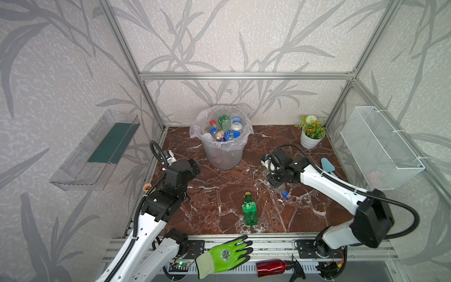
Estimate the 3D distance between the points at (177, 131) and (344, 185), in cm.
104.4
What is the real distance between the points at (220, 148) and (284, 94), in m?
0.586
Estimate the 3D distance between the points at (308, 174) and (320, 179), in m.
0.038
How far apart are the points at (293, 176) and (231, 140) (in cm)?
31.7
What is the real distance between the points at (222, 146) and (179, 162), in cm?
26.6
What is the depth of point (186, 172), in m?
0.530
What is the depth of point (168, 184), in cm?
51.7
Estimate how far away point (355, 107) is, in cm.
80.4
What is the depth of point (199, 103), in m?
1.132
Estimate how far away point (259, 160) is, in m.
1.051
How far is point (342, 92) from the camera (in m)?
1.049
